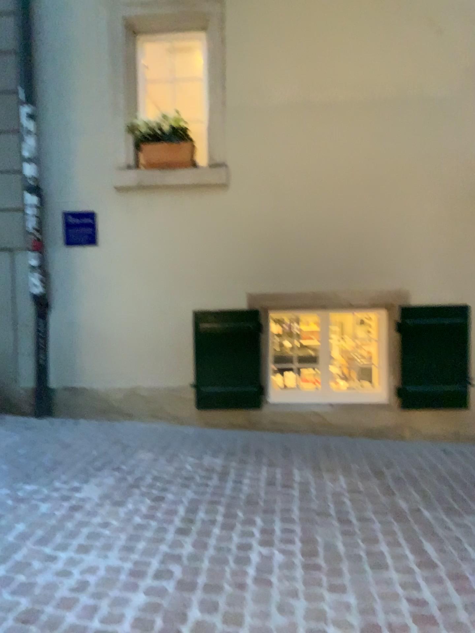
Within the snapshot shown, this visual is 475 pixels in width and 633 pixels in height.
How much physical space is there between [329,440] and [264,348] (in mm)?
943

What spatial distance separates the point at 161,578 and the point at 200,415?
6.91 feet

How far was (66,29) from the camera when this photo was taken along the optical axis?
13.9 feet

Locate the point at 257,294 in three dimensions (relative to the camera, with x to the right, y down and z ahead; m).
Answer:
(0.17, -0.13, 4.33)

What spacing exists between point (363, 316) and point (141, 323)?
185 centimetres

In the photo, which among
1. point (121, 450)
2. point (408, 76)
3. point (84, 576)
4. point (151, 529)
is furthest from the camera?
point (408, 76)

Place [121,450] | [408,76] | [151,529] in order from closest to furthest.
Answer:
[151,529]
[121,450]
[408,76]

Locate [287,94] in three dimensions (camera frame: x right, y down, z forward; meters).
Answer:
(0.40, -1.71, 4.18)

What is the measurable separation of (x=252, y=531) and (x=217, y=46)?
3556 millimetres

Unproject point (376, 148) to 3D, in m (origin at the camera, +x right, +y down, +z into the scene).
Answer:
(1.10, -1.27, 4.16)

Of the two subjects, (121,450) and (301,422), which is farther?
(301,422)

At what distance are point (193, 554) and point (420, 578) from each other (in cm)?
100

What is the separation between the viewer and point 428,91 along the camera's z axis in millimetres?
4086

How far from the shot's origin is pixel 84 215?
4336 millimetres

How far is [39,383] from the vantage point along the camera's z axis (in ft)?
14.4

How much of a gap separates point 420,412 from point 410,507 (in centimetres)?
143

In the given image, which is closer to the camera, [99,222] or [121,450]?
[121,450]

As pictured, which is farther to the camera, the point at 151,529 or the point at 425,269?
the point at 425,269

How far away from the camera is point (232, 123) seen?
166 inches

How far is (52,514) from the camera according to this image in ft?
8.91

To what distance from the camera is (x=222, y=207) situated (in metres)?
4.29

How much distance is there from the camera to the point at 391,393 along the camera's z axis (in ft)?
14.0

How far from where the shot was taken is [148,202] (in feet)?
14.2
